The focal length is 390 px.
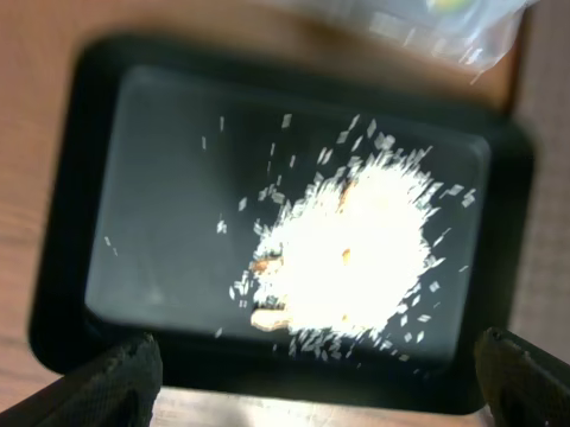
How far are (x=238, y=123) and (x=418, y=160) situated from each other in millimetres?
122

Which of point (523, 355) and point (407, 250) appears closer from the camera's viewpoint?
point (523, 355)

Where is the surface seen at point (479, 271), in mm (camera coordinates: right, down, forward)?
(135, 40, 257)

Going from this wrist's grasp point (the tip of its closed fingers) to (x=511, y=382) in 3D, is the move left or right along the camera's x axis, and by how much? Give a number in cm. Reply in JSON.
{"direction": "right", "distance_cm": 3.8}

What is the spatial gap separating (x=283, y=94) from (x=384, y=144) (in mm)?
74

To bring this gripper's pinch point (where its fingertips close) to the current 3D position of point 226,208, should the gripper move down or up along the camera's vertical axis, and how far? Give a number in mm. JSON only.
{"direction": "up", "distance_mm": 37}

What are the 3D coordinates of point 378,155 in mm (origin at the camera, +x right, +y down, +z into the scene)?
(63, -38, 254)

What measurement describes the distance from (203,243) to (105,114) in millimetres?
97

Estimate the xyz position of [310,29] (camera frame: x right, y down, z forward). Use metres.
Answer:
(0.017, -0.121, 0.251)

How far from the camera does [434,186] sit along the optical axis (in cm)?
25.7

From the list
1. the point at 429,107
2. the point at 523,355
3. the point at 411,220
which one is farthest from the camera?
the point at 411,220

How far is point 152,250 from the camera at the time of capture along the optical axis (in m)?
0.248

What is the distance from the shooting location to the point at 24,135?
0.244 metres

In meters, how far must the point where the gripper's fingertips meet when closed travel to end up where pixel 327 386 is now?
0.176

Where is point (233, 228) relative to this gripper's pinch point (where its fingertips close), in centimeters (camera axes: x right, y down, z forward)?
(-3.9, -2.4, 15.6)

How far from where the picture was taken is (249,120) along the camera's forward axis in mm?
249

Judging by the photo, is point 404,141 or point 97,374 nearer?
point 97,374

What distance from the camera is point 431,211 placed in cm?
25.8

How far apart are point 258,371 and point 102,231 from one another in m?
0.132

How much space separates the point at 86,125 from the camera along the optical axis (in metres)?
0.226

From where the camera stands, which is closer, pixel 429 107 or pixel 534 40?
pixel 429 107

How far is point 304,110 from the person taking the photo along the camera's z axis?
0.822 ft

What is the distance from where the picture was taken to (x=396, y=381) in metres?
0.258

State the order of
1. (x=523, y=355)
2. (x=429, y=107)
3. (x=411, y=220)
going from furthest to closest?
(x=411, y=220) > (x=429, y=107) > (x=523, y=355)

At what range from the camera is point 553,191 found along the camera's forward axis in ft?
0.865

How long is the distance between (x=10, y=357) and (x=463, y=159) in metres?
0.318

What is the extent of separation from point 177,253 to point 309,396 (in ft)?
0.407
